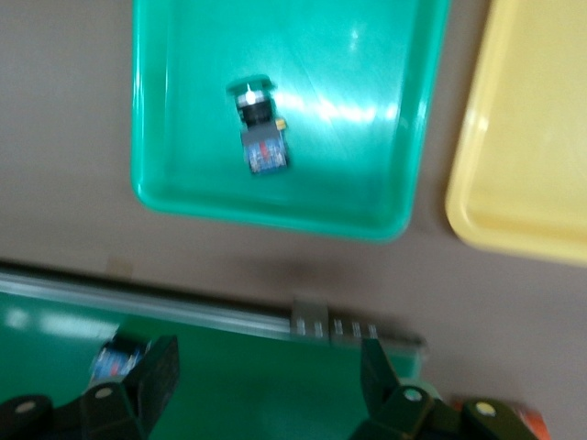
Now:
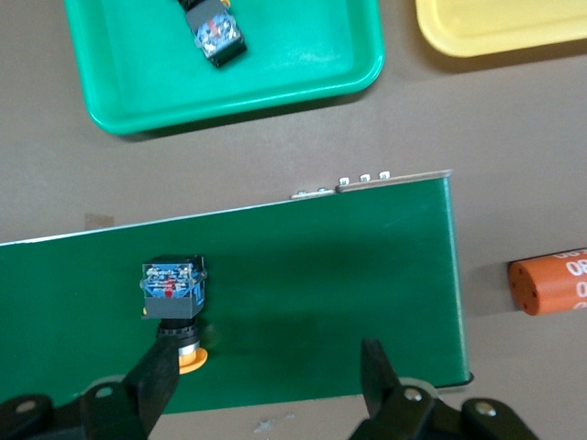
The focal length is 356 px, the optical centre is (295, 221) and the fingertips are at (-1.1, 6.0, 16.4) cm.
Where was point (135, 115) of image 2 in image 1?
[172, 195]
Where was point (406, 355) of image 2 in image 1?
out of view
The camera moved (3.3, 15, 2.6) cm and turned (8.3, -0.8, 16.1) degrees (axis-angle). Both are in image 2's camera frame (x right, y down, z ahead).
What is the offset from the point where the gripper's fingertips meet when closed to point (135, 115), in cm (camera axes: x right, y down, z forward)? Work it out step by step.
Match in image 1: (172, 195)
Lens distortion: small
Without the rotation = (172, 195) rotated by (-8.3, 0.8, -16.1) degrees = (181, 281)
Shift in y = 281 - 115 = 166 px
Pixels from centre = 281 - 221 = 60 px
Depth = (focal length · move down - pixels from centre · move ahead) / shift = (356 · 15 - 60 · 2.6) / 166 = (5340 - 156) / 166 = 5184 / 166 = 31.2 cm
Right of the camera ≈ -14.2 cm
Down from the camera ≈ -9.4 cm
Offset = (right, down, depth) - fingertips = (-14.2, -9.4, 31.2) - (-1.1, 6.0, 16.4) = (-13.1, -15.4, 14.8) cm
Between the fingers? no
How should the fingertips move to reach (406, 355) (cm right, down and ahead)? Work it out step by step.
Match in image 1: out of view, so can't triangulate
Depth by eye ≈ 25.5 cm
Right of the camera = (x - centre x) · depth / focal length = (406 - 295) · 25.5 / 356 = 8.0 cm
Down from the camera = (y - centre y) · depth / focal length = (355 - 221) · 25.5 / 356 = 9.6 cm
Offset = (right, down, depth) - fingertips = (8.0, 9.6, 25.5) - (-1.1, 6.0, 16.4) = (9.1, 3.6, 9.1) cm
Between the fingers? no
